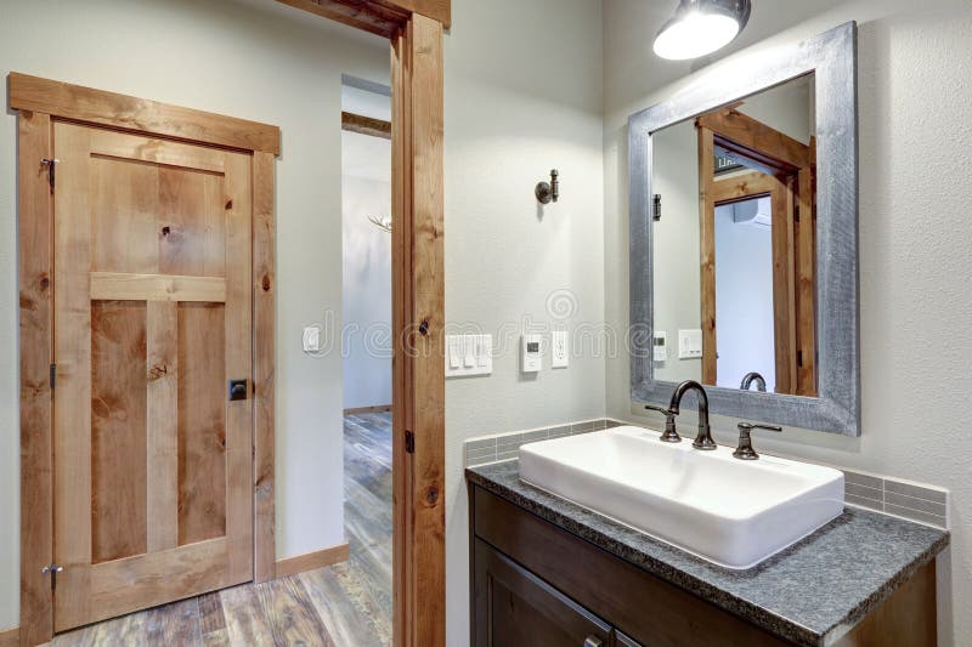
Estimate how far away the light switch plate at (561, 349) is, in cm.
159.1
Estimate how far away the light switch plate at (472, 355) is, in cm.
140.5
